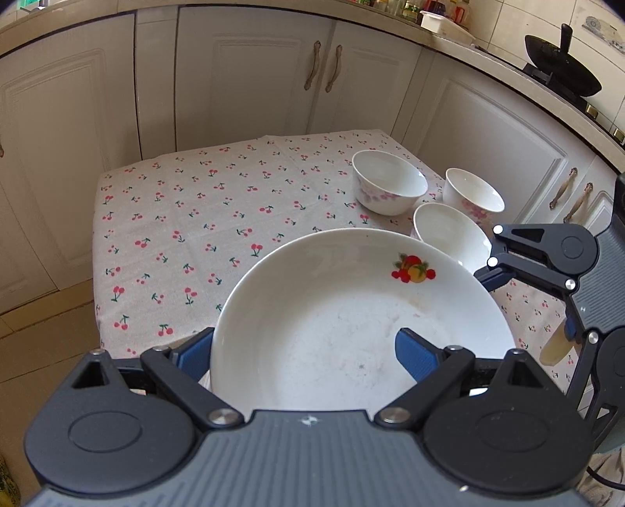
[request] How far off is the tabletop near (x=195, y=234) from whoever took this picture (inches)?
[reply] 11.7 inches.
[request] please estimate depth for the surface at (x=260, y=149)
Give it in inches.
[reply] 17.0 inches.
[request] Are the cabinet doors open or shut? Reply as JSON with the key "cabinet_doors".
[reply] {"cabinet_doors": "shut"}
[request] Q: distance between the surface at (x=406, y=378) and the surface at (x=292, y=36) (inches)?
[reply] 27.9 inches.
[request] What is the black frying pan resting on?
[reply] the stove on the counter
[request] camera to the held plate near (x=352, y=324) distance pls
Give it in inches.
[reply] 6.8 inches.
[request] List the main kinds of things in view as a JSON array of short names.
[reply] ["plate", "bowls", "tablecloth", "table", "cabinets", "countertop", "frying pan", "stove", "robot grippers"]
